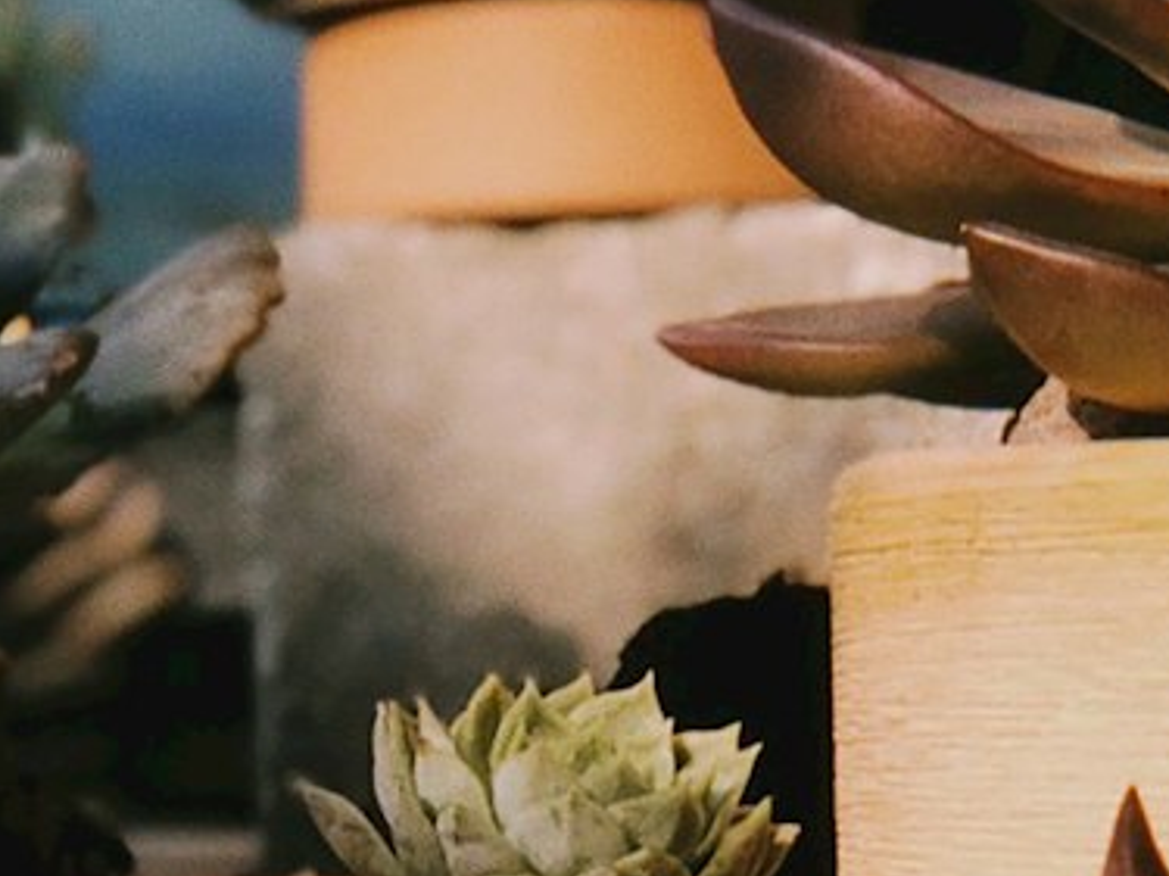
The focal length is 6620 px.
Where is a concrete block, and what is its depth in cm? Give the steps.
Position in the image: (522, 450)
Edges: (250, 600), (942, 254)
Size in pixels = sqrt((942 - 250)**2 + (600 - 254)**2) = 774 px
Physical size ~ 10.7 cm
Distance = focal length * physical size / size in pixels = 6620 * 10.7 / 774 = 91.5 cm
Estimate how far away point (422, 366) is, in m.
0.920
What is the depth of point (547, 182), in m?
0.914
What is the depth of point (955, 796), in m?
0.687
